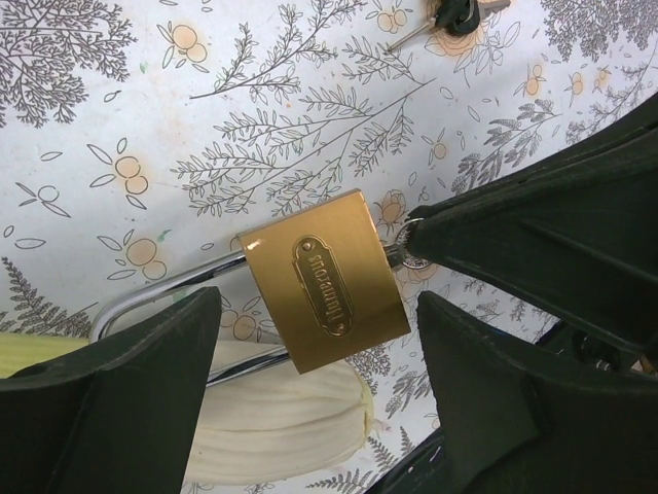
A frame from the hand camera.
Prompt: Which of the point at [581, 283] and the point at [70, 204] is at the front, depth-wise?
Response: The point at [581, 283]

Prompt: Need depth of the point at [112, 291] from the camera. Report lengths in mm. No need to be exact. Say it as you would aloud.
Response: One hundred seventy-three millimetres

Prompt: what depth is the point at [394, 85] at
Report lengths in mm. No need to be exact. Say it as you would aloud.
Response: Two hundred twenty millimetres

